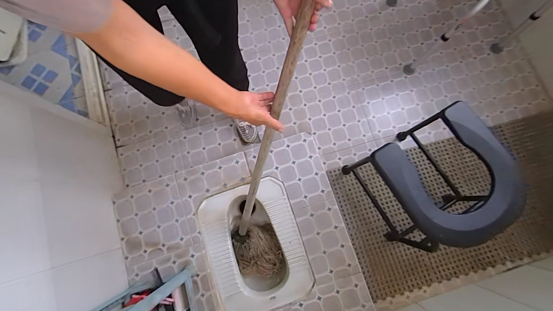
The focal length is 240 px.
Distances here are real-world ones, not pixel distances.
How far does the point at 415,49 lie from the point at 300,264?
121.4 cm

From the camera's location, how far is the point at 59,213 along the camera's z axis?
0.73 metres

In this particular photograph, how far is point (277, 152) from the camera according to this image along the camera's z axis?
100.5 centimetres

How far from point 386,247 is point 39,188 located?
127.8 cm

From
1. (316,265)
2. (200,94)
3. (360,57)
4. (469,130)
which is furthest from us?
(360,57)

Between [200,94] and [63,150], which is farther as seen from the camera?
[63,150]

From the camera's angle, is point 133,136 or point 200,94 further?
point 133,136

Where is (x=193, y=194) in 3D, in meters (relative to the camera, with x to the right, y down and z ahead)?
(-0.345, 0.163, 0.974)

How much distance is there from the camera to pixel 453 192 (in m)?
1.03

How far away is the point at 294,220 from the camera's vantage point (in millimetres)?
960

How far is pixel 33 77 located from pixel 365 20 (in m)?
1.70

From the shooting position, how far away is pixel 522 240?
1.07m

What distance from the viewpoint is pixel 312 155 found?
3.267 feet

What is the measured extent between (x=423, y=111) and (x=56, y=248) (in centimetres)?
153.8

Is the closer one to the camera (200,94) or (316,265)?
(200,94)

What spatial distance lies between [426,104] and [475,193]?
478mm

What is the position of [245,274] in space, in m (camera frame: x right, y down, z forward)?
(-0.129, 0.502, 0.989)

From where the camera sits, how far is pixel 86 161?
2.949 feet

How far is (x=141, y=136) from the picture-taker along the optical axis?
111.7cm

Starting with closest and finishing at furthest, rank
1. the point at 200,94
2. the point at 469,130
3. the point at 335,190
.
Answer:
1. the point at 200,94
2. the point at 469,130
3. the point at 335,190

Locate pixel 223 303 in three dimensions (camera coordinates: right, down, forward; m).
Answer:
(-0.206, 0.576, 0.915)

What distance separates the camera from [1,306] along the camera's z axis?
0.54 metres

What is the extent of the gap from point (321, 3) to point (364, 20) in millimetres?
992
